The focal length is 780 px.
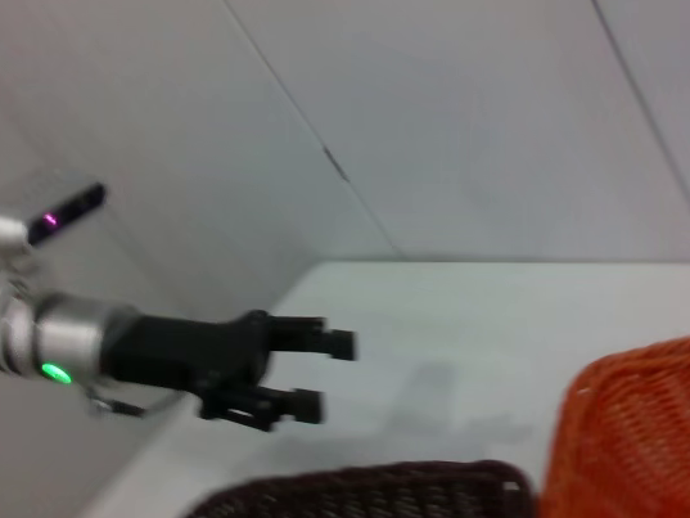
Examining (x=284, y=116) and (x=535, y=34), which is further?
(x=284, y=116)

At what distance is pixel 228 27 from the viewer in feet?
2.48

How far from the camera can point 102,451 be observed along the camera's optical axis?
51.37 inches

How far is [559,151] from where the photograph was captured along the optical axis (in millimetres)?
623

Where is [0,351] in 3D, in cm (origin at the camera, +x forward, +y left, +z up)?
(53.4, 23.2, -6.3)

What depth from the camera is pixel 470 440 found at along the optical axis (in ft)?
2.01

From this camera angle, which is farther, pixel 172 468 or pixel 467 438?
pixel 172 468

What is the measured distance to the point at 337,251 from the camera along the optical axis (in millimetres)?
987

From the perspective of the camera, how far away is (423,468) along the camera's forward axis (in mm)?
470

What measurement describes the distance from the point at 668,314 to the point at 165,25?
0.56m

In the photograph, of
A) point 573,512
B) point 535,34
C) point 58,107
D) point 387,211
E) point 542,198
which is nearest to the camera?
point 573,512

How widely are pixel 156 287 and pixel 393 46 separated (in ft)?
2.83

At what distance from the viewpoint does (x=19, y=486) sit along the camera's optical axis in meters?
1.22

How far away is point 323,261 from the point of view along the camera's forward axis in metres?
1.03

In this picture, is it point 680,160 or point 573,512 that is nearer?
point 573,512

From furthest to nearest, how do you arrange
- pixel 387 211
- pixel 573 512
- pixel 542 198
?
1. pixel 387 211
2. pixel 542 198
3. pixel 573 512

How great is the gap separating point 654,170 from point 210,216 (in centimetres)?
67.8

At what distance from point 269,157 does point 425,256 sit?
0.21m

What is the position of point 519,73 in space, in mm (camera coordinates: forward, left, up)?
(585, -131, 139)

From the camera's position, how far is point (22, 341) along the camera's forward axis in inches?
20.83

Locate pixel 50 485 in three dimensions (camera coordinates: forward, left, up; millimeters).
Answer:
(1246, 465, -358)

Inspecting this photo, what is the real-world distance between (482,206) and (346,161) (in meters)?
0.16

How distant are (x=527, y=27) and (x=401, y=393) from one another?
0.34 metres
